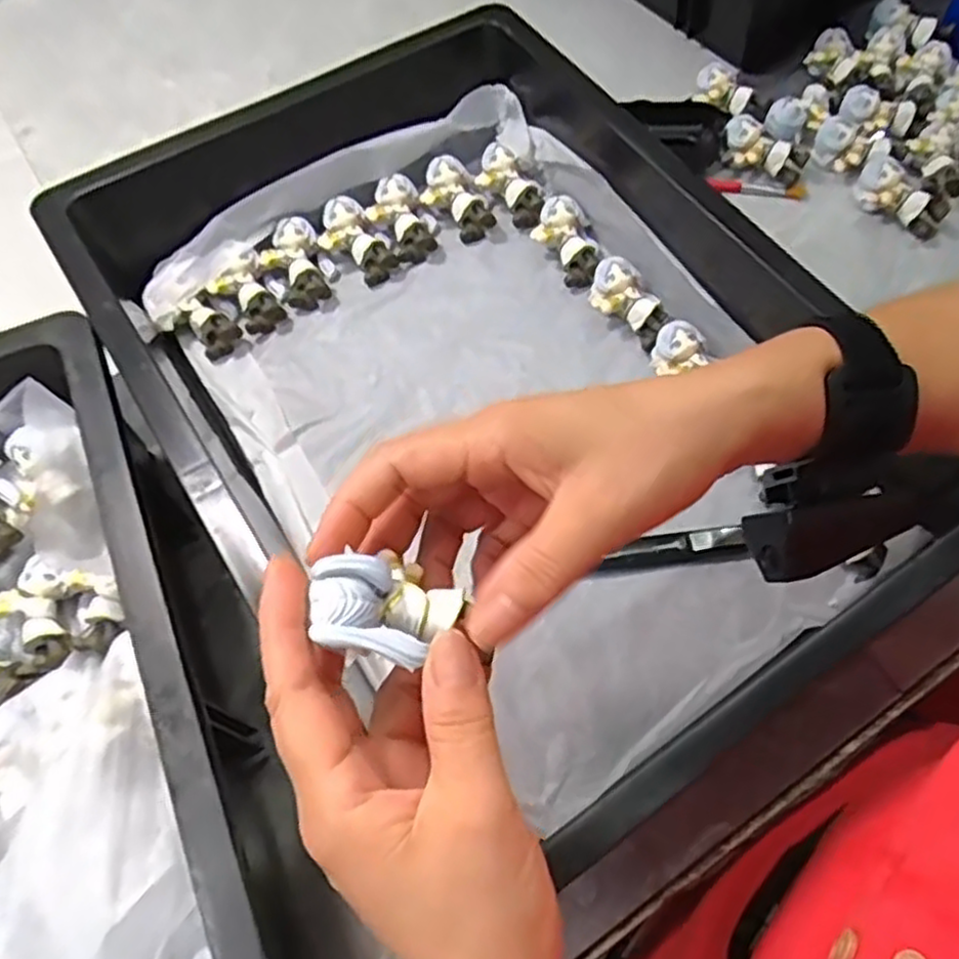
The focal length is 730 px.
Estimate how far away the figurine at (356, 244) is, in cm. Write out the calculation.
Edges: (326, 202), (386, 281)
True size ≈ 6.6 cm
Apparent size = sqrt((386 - 326)^2 + (281 - 202)^2) = 99 px
Distance = focal length * true size / apparent size = 730 * 6.6 / 99 = 48.7 cm
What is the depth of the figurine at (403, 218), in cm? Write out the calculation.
Edges: (382, 179), (419, 263)
True size ≈ 6.2 cm
Apparent size = sqrt((419 - 382)^2 + (263 - 179)^2) = 92 px
Distance = focal length * true size / apparent size = 730 * 6.2 / 92 = 49.2 cm
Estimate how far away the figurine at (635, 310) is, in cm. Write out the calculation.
Edges: (595, 268), (664, 326)
True size ≈ 5.7 cm
Apparent size = sqrt((664 - 595)^2 + (326 - 268)^2) = 90 px
Distance = focal length * true size / apparent size = 730 * 5.7 / 90 = 46.2 cm
